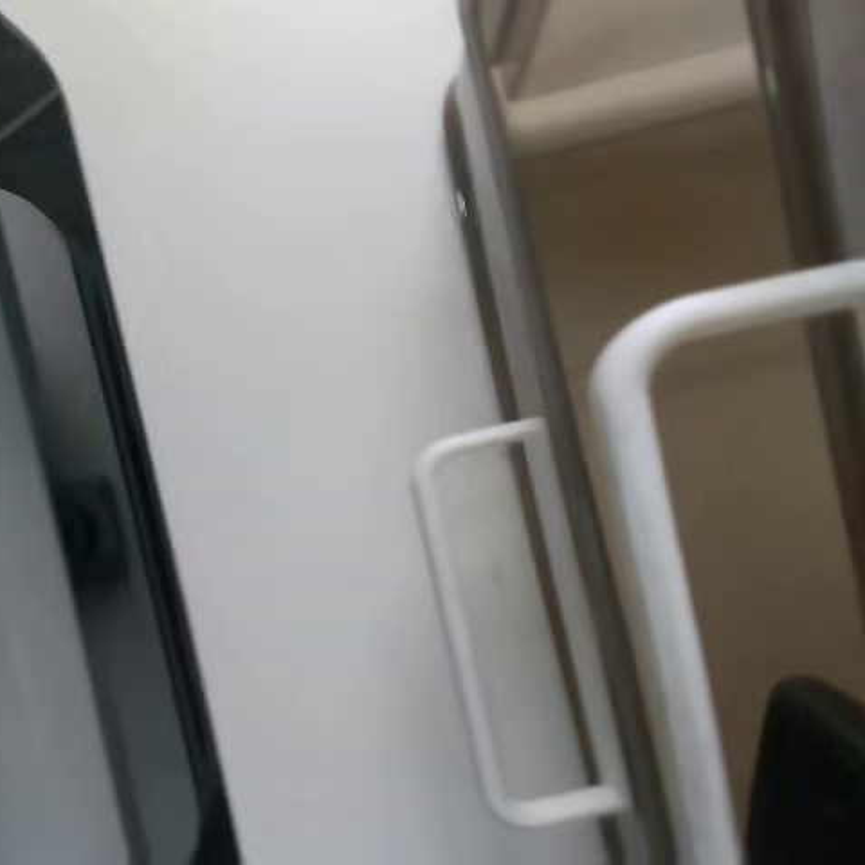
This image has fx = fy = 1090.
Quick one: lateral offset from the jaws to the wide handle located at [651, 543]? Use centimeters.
right: 3.8

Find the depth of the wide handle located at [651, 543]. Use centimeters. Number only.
12.3

